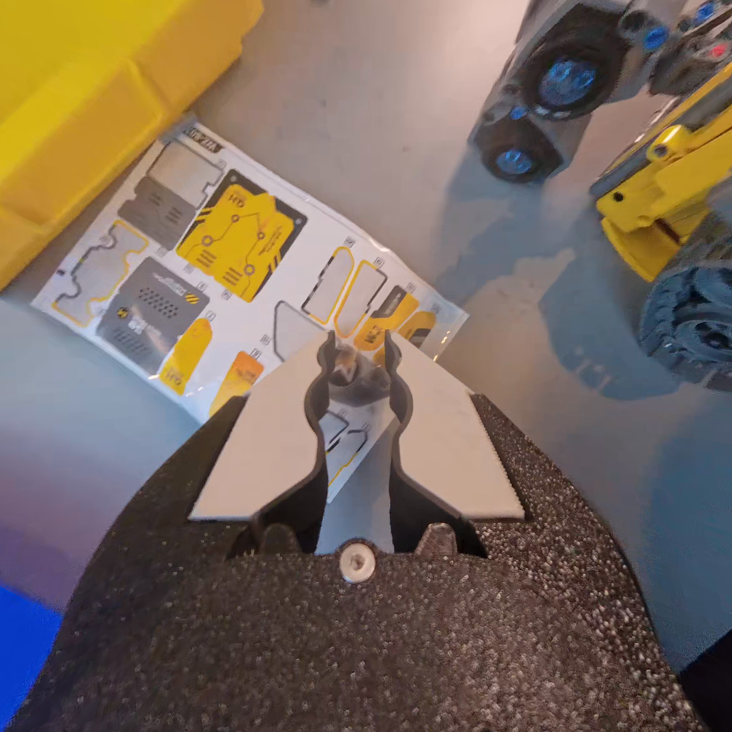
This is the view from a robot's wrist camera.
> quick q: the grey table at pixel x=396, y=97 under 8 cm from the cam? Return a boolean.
false
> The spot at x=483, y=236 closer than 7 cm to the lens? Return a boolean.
false
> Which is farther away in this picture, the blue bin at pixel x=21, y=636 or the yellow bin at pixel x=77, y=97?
the blue bin
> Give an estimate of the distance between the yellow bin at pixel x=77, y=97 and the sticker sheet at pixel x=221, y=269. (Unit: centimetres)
7.5 cm
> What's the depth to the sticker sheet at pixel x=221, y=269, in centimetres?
16.5 cm
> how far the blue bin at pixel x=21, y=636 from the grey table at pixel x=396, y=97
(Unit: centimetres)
32.6 cm
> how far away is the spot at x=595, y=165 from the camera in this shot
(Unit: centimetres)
16.9 cm
